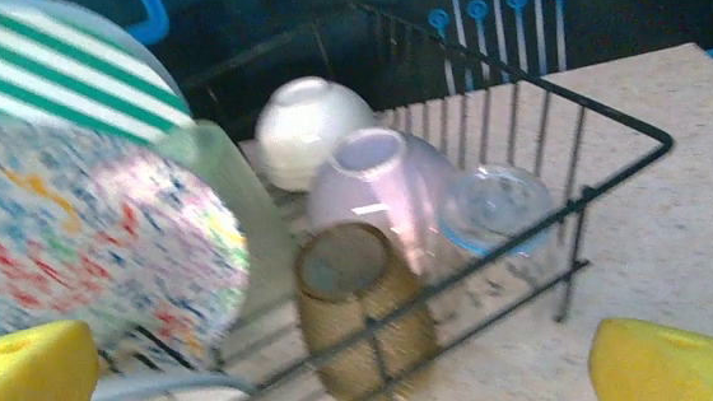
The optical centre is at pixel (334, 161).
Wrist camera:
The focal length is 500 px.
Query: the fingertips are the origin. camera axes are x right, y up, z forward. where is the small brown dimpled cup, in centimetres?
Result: (0.7, -1.9, 13.7)
